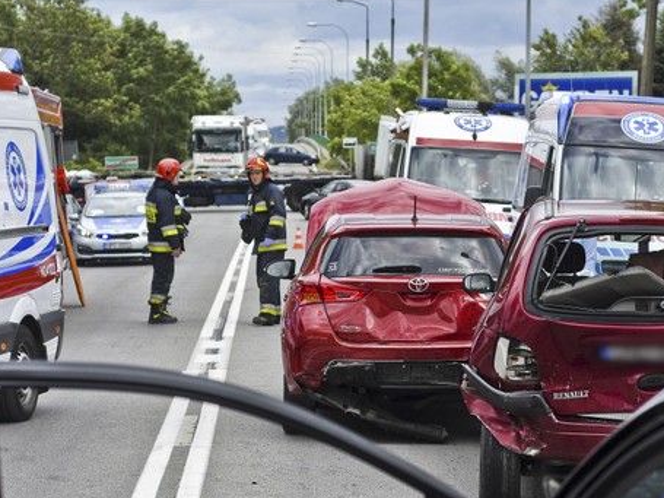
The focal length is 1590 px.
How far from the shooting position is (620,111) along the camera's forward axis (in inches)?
658

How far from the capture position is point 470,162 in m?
23.4

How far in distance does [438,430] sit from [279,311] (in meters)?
8.92

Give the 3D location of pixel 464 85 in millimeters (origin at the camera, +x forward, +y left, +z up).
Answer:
(75279, -6280, 7729)

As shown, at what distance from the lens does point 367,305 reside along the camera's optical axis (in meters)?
10.5

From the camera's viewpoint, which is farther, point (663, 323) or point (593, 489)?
point (663, 323)

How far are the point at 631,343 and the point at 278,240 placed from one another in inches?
463

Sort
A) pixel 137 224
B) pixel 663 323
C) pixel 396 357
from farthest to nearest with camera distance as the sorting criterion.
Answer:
pixel 137 224 → pixel 396 357 → pixel 663 323

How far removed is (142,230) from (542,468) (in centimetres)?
2272

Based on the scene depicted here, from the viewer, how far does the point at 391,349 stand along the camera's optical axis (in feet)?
33.6

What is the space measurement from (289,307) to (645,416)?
834cm

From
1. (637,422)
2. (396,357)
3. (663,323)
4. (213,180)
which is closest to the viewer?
(637,422)

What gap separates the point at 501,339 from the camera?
25.9ft

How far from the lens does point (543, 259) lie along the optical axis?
26.4 feet

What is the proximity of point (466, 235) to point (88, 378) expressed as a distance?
8.58m

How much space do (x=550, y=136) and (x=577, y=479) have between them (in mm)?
14802

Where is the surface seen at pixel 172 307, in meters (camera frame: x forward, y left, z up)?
(21.89, 2.17, -0.80)

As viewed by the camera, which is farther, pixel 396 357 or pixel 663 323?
pixel 396 357

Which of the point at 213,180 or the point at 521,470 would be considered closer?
the point at 521,470

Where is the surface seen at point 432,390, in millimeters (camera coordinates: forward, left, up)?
(10299, -653, -918)

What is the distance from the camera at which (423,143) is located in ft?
76.5

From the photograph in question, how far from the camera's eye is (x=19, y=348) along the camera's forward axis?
11.7 metres

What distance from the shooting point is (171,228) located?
1924 cm
